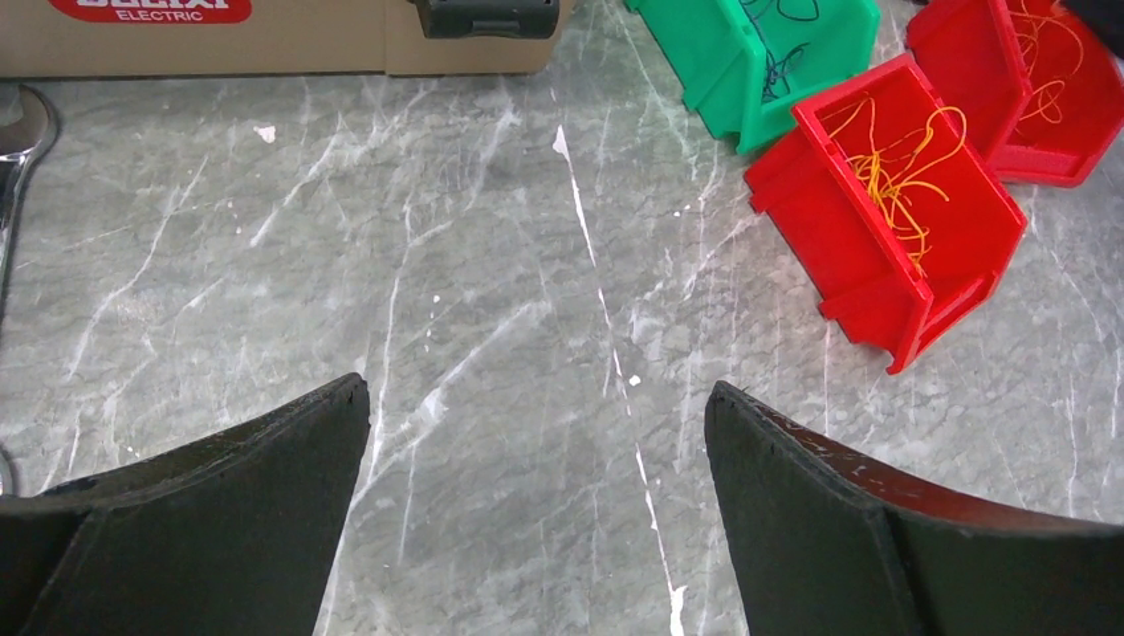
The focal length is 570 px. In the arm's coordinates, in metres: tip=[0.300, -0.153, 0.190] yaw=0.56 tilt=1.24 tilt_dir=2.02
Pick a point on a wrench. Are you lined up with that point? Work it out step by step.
Wrench: at (29, 135)
Going straight down, the gripper lands at: (452, 455)
Gap right in the image: about -0.223 m
Gap up in the image: about 0.147 m
Image right, in the arm's axes = (cos(yaw), sin(yaw)) = (cos(0.56), sin(0.56)) = (0.847, 0.531)
Image up, in the arm's axes = (-sin(yaw), cos(yaw)) = (-0.531, 0.847)
Move = gap right * image right + gap up * image up = -0.223 * (0.847, 0.531) + 0.147 * (-0.531, 0.847) = (-0.267, 0.006) m
New position = tip + move = (0.300, -0.153) + (-0.267, 0.006) = (0.033, -0.147) m
Distance to move = sqrt((-0.267)^2 + 0.006^2) = 0.267 m
Lined up (within 0.02 m)? 0.267 >= 0.02, so no
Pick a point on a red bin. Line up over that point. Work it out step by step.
Red bin: at (899, 285)
Going straight down, the gripper lands at: (452, 455)
Gap right in the image: about 0.250 m
Gap up in the image: about 0.103 m
Image right, in the arm's axes = (cos(yaw), sin(yaw)) = (cos(0.56), sin(0.56)) = (0.847, 0.531)
Image up, in the arm's axes = (-sin(yaw), cos(yaw)) = (-0.531, 0.847)
Move = gap right * image right + gap up * image up = 0.250 * (0.847, 0.531) + 0.103 * (-0.531, 0.847) = (0.157, 0.220) m
New position = tip + move = (0.300, -0.153) + (0.157, 0.220) = (0.457, 0.067) m
Distance to move = sqrt(0.157^2 + 0.220^2) = 0.270 m
Already lined up (within 0.02 m)? 0.270 >= 0.02, so no
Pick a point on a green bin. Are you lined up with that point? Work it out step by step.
Green bin: at (758, 52)
Going straight down, the gripper lands at: (452, 455)
Gap right in the image: about 0.156 m
Gap up in the image: about 0.236 m
Image right, in the arm's axes = (cos(yaw), sin(yaw)) = (cos(0.56), sin(0.56)) = (0.847, 0.531)
Image up, in the arm's axes = (-sin(yaw), cos(yaw)) = (-0.531, 0.847)
Move = gap right * image right + gap up * image up = 0.156 * (0.847, 0.531) + 0.236 * (-0.531, 0.847) = (0.007, 0.283) m
New position = tip + move = (0.300, -0.153) + (0.007, 0.283) = (0.307, 0.130) m
Distance to move = sqrt(0.007^2 + 0.283^2) = 0.283 m
Lined up (within 0.02 m)? 0.283 >= 0.02, so no
